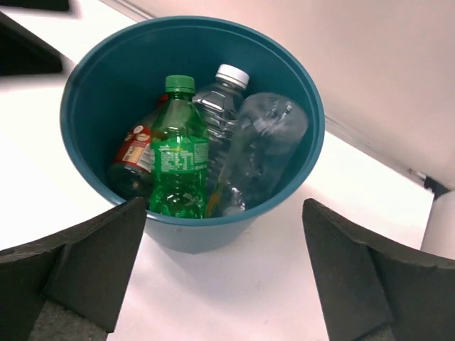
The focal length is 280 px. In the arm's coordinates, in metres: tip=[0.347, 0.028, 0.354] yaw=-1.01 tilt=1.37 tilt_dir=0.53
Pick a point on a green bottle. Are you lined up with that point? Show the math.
Green bottle: at (176, 152)
Going straight down, the gripper lands at: (198, 279)
Gap right in the image ≈ -0.036 m
Gap up in the image ≈ 0.089 m
Image right, in the arm's axes = (cos(yaw), sin(yaw)) = (cos(-1.01), sin(-1.01)) = (0.532, -0.847)
Image up, in the arm's axes = (-sin(yaw), cos(yaw)) = (0.847, 0.532)
Move = gap right * image right + gap up * image up = -0.036 * (0.532, -0.847) + 0.089 * (0.847, 0.532) = (0.056, 0.078) m
Target = tip + move = (0.347, 0.028) + (0.056, 0.078) = (0.403, 0.106) m
Length of the move = sqrt(0.056^2 + 0.078^2) = 0.096 m
Lined up (within 0.02 m)? 0.096 >= 0.02, so no
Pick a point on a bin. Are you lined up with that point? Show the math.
Bin: at (100, 93)
Going straight down, the gripper lands at: (198, 279)
Gap right in the image ≈ -0.119 m
Gap up in the image ≈ 0.147 m
Image right, in the arm's axes = (cos(yaw), sin(yaw)) = (cos(-1.01), sin(-1.01)) = (0.532, -0.847)
Image up, in the arm's axes = (-sin(yaw), cos(yaw)) = (0.847, 0.532)
Move = gap right * image right + gap up * image up = -0.119 * (0.532, -0.847) + 0.147 * (0.847, 0.532) = (0.061, 0.179) m
Target = tip + move = (0.347, 0.028) + (0.061, 0.179) = (0.408, 0.207) m
Length of the move = sqrt(0.061^2 + 0.179^2) = 0.189 m
Lined up (within 0.02 m)? 0.189 >= 0.02, so no
